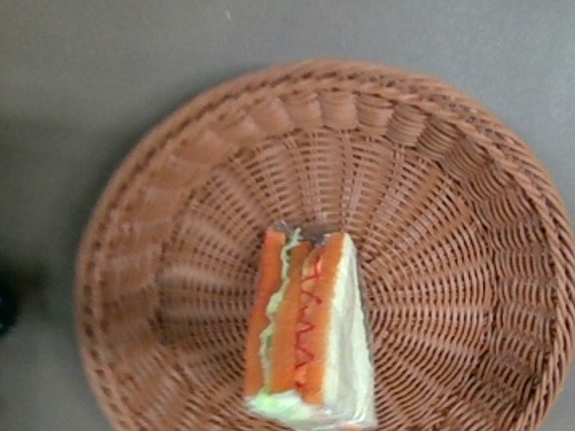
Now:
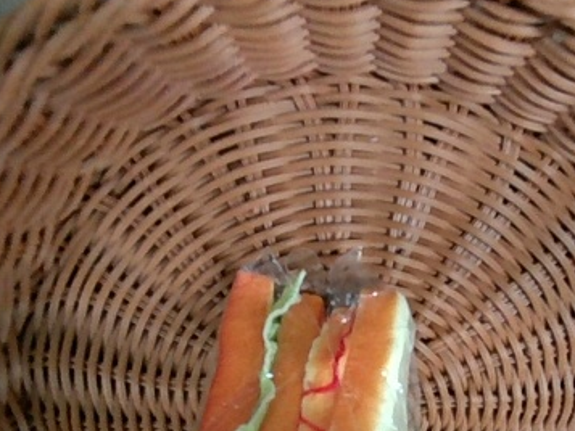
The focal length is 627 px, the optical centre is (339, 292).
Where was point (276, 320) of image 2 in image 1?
[287, 252]
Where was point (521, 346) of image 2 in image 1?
[420, 260]
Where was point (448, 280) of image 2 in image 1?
[374, 227]
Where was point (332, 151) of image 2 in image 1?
[307, 167]
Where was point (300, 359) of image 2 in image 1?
[299, 267]
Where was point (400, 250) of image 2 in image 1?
[347, 214]
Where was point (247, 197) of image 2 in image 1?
[267, 194]
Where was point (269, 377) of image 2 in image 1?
[285, 274]
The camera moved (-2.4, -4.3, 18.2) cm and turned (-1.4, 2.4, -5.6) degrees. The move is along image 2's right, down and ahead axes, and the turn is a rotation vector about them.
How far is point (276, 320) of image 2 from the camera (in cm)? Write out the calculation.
Same point in image 1: (287, 252)
Lens distortion: small
With the camera's turn undone = (287, 252) rotated by (1.4, -2.4, 5.6) degrees = (265, 230)
Parallax in y = 230 − 320 = -90 px
Pixels from centre = 230 − 292 = -62 px
Depth = (focal length × move down − pixels from centre × move ahead) ÷ parallax = (627 × (-4.3) − (-62) × 18.2) ÷ (-90) = (-2696.1 − (-1128.4)) ÷ (-90) = -1567.7 ÷ (-90) = 17.4 cm
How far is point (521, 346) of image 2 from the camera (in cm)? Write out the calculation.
Same point in image 1: (420, 260)
Lens distortion: small
With the camera's turn undone = (420, 260) rotated by (1.4, -2.4, 5.6) degrees = (397, 252)
Parallax in x = 397 − 521 = -124 px
Pixels from centre = 397 − 339 = 58 px
Depth = (focal length × move right − pixels from centre × move ahead) ÷ parallax = (627 × (-2.4) − 58 × 18.2) ÷ (-124) = (-1504.8 − 1055.6) ÷ (-124) = -2560.4 ÷ (-124) = 20.6 cm
